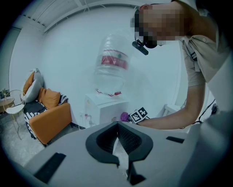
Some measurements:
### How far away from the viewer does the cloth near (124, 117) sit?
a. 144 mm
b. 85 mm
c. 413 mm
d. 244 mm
c

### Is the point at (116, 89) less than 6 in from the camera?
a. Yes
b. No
b

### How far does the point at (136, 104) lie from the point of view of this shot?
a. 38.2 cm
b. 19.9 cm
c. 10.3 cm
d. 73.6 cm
d

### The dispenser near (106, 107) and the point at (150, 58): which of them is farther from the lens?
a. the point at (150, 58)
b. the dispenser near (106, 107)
a

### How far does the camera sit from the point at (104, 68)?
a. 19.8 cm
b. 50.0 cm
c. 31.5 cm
c

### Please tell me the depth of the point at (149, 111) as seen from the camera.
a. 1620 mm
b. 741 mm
b

